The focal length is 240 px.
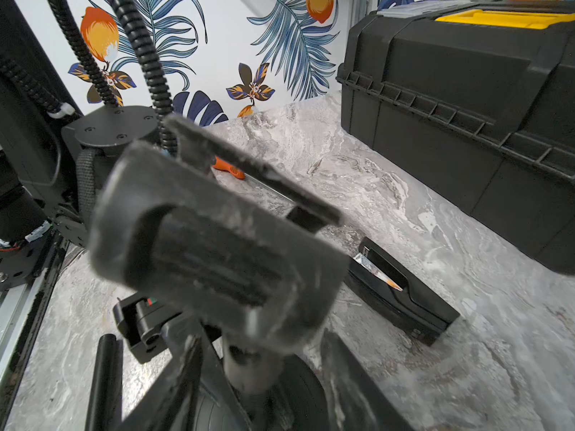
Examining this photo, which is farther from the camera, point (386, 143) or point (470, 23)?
point (386, 143)

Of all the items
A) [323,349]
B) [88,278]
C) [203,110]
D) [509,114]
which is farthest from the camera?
[203,110]

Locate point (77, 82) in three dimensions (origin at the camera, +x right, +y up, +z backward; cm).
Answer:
(-47.0, 27.7, -48.7)

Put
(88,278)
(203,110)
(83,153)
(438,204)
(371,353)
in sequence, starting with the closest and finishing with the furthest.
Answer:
(83,153) → (371,353) → (88,278) → (438,204) → (203,110)

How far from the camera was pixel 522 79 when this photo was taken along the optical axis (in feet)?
0.791

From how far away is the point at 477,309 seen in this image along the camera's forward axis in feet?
0.842

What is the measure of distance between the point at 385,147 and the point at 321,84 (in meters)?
0.413

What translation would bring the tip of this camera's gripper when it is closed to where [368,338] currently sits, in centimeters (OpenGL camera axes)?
(8.3, -5.9, -14.2)

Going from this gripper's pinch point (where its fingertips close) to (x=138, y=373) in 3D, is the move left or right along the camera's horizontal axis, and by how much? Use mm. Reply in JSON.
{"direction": "left", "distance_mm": 133}

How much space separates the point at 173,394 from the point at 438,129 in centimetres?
37.5

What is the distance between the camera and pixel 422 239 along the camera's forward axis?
32.0 cm

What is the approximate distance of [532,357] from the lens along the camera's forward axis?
0.227m

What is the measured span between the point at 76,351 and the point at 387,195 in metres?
0.429

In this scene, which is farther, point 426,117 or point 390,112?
point 390,112

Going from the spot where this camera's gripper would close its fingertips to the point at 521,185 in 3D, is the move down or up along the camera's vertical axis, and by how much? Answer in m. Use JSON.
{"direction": "up", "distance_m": 0.077}

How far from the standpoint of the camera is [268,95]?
69.8cm

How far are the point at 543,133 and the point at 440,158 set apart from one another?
0.346ft

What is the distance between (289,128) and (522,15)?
36.8 cm

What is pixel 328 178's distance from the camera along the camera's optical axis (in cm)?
41.8

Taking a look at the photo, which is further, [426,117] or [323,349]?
[426,117]

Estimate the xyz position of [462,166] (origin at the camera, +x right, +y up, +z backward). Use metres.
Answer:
(0.213, 0.057, -0.320)

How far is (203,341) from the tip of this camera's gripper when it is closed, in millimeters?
57

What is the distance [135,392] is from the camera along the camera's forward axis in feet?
0.683

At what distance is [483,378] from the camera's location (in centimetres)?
21.6

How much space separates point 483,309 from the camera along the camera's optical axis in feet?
0.842

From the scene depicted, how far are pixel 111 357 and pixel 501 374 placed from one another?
1.126 ft

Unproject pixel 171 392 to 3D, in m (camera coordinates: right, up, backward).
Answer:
(-0.032, -0.045, -0.063)
